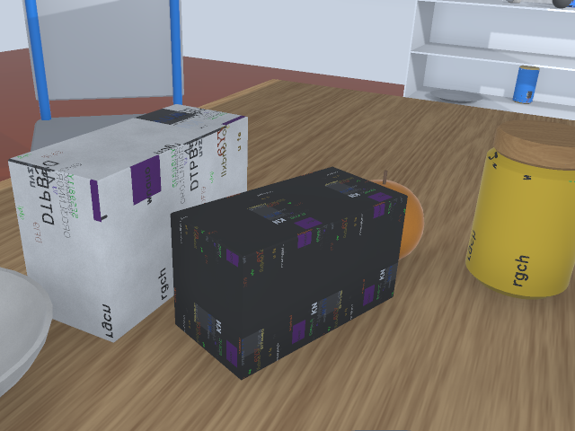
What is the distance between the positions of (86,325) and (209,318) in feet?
0.256

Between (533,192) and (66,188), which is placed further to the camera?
(533,192)

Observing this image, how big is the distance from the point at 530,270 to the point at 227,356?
208 millimetres

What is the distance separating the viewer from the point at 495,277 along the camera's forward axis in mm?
388

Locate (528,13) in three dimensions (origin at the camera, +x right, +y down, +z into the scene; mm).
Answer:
(820, -686, 1933)

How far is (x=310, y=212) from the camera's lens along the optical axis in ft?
1.058

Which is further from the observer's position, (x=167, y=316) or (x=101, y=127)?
(x=101, y=127)

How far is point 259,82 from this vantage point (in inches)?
175.93

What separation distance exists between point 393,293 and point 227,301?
14.3 cm

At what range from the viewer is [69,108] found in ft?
11.512

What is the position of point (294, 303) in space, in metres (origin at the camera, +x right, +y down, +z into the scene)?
(0.004, 0.048, 0.311)

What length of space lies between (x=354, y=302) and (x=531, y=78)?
72.22 inches

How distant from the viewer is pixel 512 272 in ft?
1.246

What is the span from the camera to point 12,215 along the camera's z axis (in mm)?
474

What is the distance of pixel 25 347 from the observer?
0.979 ft

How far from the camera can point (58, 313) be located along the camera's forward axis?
34.0 centimetres

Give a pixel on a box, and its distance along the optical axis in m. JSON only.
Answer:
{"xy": [121, 209], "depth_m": 0.307}

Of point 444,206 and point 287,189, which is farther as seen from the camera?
point 444,206
